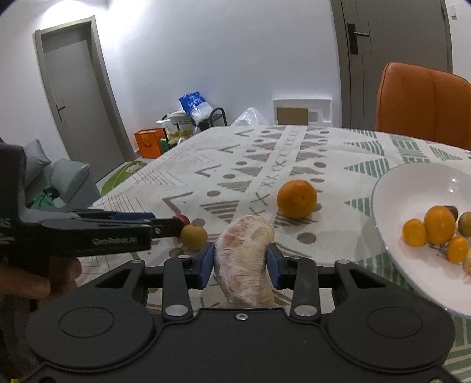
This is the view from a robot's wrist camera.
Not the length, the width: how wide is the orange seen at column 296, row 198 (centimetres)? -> roughly 4.2 cm
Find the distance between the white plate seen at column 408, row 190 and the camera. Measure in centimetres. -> 19.5 cm.
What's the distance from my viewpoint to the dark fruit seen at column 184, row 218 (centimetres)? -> Approximately 23.4 cm.
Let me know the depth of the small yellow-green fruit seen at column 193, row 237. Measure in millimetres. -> Somewhere near 211 mm.
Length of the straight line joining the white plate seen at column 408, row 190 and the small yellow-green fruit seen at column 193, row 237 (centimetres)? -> Roughly 23.9 cm in a straight line.
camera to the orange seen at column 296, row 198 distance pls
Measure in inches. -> It's 8.4 in away.
